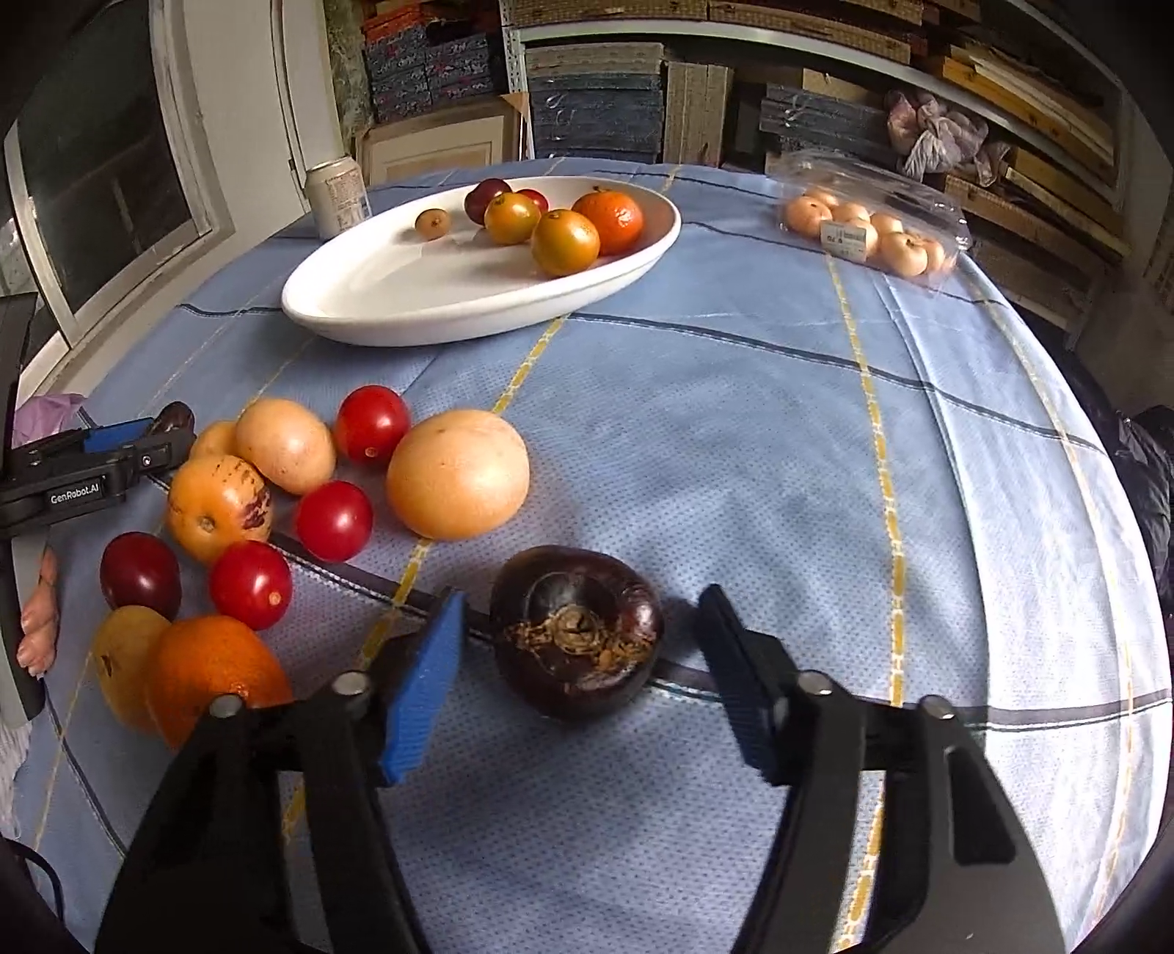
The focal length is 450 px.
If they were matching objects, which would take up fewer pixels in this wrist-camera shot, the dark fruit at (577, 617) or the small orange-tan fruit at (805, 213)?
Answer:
the small orange-tan fruit
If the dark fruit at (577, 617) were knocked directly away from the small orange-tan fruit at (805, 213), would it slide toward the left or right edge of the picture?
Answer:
left
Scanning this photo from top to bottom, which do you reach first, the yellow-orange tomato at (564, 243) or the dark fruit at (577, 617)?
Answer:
the yellow-orange tomato
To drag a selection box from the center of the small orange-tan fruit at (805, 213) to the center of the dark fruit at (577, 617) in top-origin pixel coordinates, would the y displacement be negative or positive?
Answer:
positive
